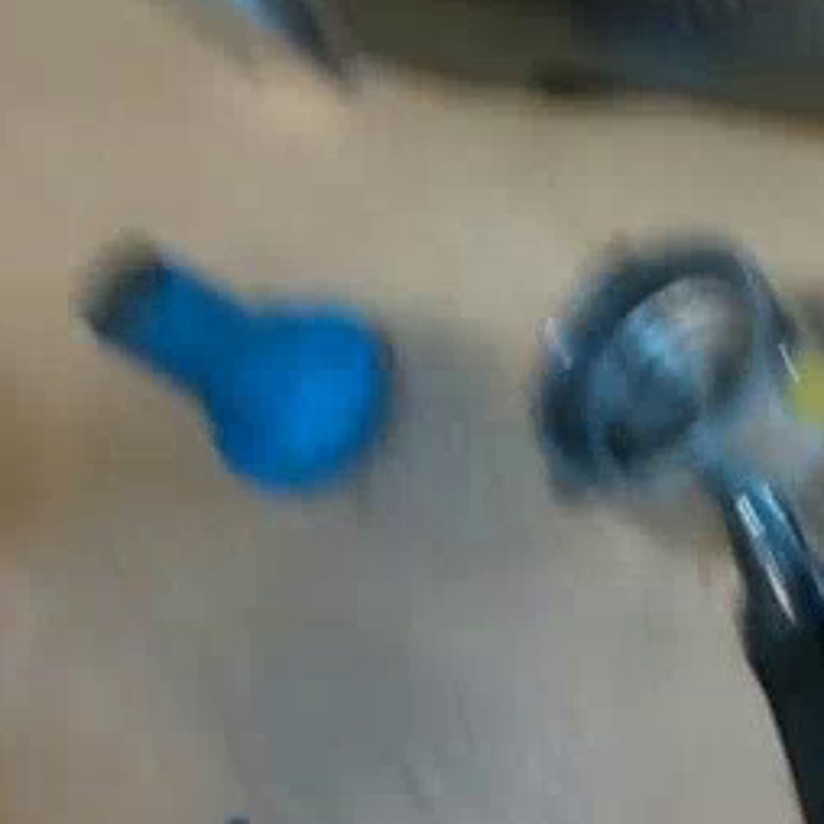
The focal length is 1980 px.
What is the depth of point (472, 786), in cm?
42.5
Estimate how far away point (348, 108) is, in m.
0.523
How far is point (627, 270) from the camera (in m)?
0.399
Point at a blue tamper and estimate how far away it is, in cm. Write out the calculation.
Position in the image: (251, 364)
Edge pixels: (98, 335), (387, 423)
Size in the image = √((387 − 98)² + (423 − 335)²) = 302 px
True size ≈ 6.9 cm
Distance from the camera = focal length × true size / size in the image = 1980 × 6.9 / 302 = 45.2 cm
